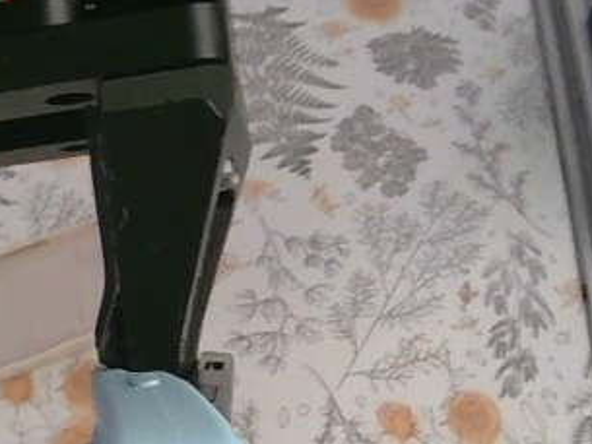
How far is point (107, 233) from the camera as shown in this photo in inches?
5.27

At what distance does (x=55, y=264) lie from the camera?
48.0cm

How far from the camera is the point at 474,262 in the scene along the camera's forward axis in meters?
0.509

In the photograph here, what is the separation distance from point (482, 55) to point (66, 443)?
1.252 feet

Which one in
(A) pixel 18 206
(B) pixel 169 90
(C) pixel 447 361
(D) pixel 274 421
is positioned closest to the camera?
(B) pixel 169 90

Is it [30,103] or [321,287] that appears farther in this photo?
[321,287]

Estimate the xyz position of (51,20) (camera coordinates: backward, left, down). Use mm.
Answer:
(-126, 38, -31)

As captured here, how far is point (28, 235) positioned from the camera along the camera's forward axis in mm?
492

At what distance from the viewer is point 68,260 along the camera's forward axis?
483mm

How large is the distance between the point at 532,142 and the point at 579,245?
0.255 ft

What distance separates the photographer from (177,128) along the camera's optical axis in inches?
5.10

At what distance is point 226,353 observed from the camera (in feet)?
1.507

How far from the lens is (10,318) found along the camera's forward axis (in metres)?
0.457

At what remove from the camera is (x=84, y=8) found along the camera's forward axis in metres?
0.131

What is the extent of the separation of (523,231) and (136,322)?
0.420 meters

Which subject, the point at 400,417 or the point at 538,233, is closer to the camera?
the point at 400,417

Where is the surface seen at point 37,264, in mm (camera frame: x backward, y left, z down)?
(-479, 152, 25)

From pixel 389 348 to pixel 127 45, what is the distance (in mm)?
366

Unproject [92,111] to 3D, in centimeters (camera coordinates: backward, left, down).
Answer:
(-13.1, 3.3, -1.8)

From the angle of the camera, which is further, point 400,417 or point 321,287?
point 321,287

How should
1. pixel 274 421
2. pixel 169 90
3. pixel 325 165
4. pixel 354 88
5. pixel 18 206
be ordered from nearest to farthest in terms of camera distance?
pixel 169 90 → pixel 274 421 → pixel 18 206 → pixel 325 165 → pixel 354 88

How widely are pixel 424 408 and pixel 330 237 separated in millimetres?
115
